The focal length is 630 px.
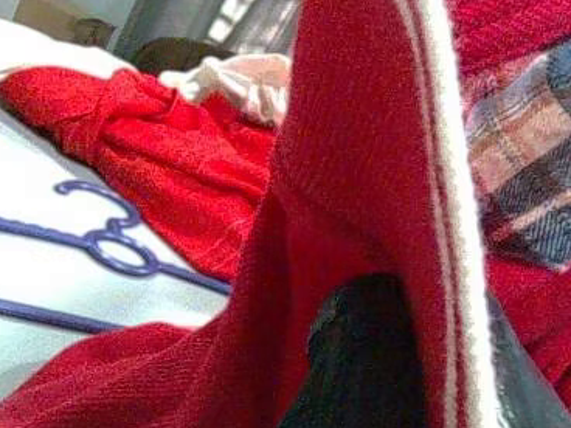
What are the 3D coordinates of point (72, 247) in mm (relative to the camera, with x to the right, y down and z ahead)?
(-117, 19, 360)

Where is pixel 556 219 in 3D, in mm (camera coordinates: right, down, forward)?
(50, 1, 111)

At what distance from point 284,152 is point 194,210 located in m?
0.351

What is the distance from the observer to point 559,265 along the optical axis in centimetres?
11.6

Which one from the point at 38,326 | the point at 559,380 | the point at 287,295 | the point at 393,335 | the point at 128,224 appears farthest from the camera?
the point at 128,224

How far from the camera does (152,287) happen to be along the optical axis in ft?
1.189

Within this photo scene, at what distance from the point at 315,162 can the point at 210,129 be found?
47.7 cm

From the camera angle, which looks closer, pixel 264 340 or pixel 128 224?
pixel 264 340

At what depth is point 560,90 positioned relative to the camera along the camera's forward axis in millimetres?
108

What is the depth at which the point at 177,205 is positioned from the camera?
439 mm

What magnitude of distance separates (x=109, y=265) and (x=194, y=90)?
1.026 feet

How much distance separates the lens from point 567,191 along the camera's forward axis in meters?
0.110

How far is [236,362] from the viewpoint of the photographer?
3.99 inches

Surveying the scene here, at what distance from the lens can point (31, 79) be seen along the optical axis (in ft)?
1.597

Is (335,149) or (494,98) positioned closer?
(335,149)

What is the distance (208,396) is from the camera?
10.4 cm

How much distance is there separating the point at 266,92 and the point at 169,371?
48.9 cm
